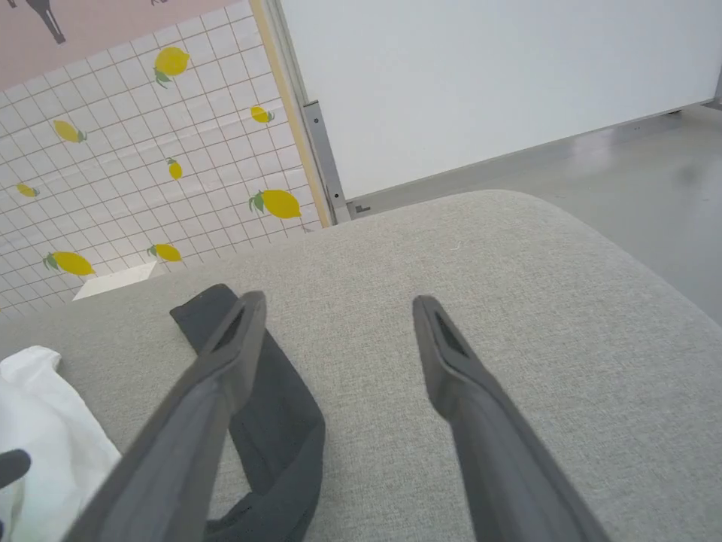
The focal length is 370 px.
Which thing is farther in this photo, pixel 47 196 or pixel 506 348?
pixel 47 196

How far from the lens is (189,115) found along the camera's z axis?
0.724 m

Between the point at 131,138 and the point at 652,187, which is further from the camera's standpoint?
the point at 652,187

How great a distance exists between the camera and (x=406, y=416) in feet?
0.736

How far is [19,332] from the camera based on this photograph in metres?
0.384

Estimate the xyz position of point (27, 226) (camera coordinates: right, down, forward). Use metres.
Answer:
(-0.802, -0.108, 0.802)

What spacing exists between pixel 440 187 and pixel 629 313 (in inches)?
33.40

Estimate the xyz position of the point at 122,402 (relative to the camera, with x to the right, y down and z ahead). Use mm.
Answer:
(-184, 102, 267)

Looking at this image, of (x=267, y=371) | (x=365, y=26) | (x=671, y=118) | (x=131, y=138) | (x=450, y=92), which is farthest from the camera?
(x=671, y=118)

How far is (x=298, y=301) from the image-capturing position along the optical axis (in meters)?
0.323

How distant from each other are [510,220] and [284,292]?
0.232 m

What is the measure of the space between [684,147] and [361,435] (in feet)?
4.235

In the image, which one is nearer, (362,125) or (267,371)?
(267,371)

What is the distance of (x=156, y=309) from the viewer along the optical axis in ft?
1.183

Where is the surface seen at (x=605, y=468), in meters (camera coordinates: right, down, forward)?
(0.120, 0.097, 0.190)

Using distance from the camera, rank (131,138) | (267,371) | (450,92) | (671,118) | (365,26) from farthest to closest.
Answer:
(671,118), (450,92), (365,26), (131,138), (267,371)

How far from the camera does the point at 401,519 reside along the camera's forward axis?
0.603ft

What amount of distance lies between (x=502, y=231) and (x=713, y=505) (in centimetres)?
24.2

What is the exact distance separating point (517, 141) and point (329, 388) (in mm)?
993

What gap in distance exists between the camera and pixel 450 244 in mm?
359

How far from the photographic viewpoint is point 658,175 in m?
0.981

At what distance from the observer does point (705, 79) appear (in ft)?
3.282

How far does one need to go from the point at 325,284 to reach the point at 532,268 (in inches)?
6.85
